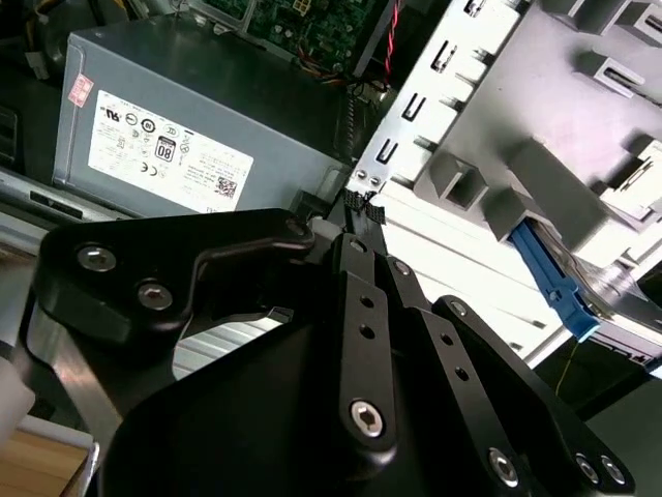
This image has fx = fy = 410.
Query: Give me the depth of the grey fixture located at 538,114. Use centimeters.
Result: 33.0 cm
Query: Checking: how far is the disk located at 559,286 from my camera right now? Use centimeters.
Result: 27.7 cm
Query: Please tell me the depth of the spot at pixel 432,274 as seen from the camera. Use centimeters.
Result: 43.1 cm
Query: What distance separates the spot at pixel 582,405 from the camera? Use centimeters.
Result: 172.9 cm
